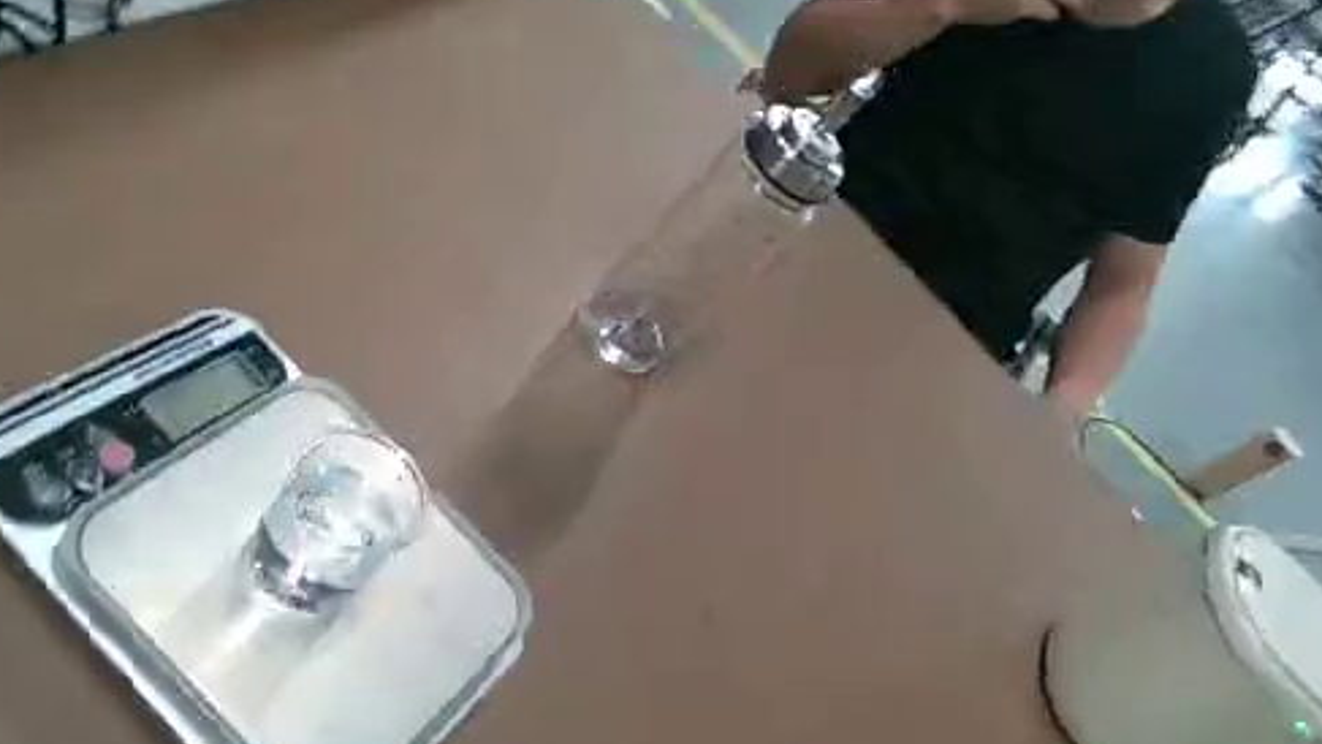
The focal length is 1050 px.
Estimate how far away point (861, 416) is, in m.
0.739
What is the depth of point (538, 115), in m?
0.719
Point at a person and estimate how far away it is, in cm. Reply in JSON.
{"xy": [1041, 69], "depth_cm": 120.1}
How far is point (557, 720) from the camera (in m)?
0.472
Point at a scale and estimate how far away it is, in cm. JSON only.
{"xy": [229, 568], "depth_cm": 39.1}
